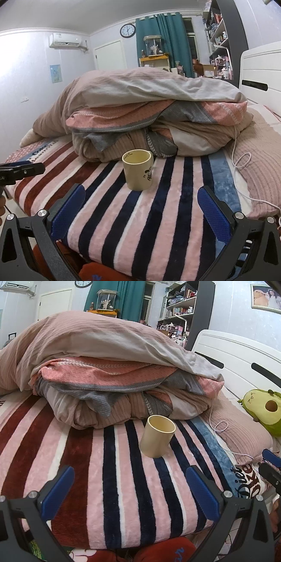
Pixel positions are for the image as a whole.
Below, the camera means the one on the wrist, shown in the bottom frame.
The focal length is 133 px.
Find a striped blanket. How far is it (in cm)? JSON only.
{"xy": [109, 475], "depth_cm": 29.0}
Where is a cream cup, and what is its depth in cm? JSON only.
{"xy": [157, 436], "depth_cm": 32.3}
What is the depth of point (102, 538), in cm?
18.0
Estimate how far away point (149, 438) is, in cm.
33.8
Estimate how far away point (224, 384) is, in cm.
86.7
